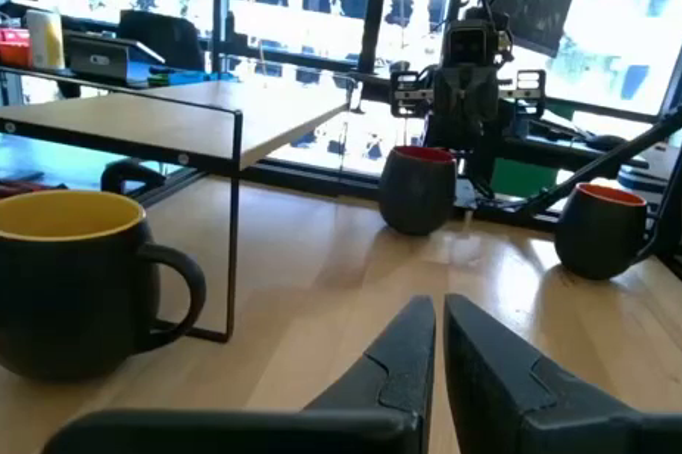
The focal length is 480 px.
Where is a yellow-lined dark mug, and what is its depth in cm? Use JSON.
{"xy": [64, 276], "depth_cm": 26.6}
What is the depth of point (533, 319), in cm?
48.7
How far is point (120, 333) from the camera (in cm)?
30.0
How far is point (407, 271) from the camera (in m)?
0.54
